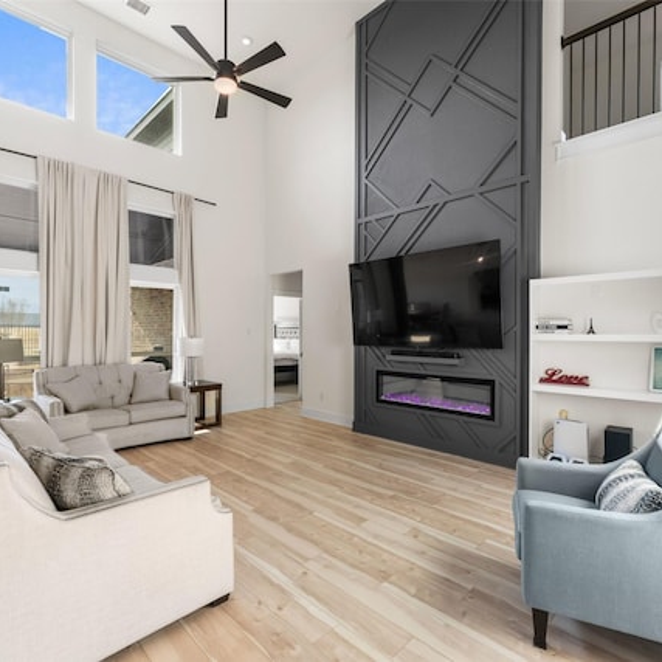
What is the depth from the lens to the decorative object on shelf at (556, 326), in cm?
368.9
